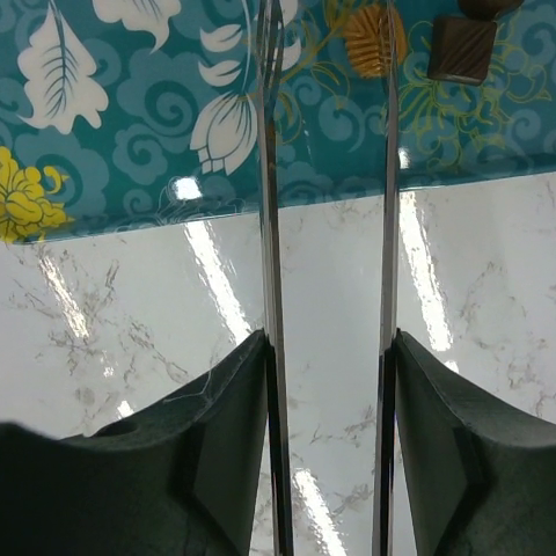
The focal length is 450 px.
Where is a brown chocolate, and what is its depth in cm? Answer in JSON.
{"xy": [462, 41], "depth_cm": 19.6}
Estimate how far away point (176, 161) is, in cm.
23.4
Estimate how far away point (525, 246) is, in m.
0.245
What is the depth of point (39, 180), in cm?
24.0
